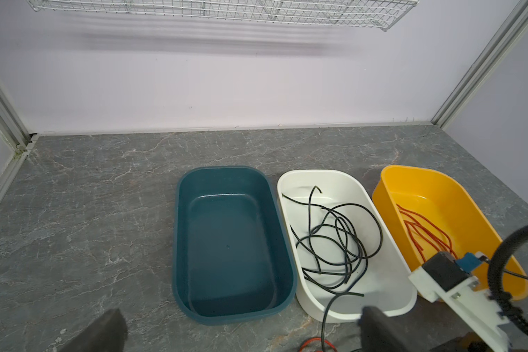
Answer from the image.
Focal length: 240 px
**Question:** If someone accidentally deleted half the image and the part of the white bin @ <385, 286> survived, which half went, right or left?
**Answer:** left

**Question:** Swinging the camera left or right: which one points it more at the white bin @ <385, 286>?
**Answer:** right

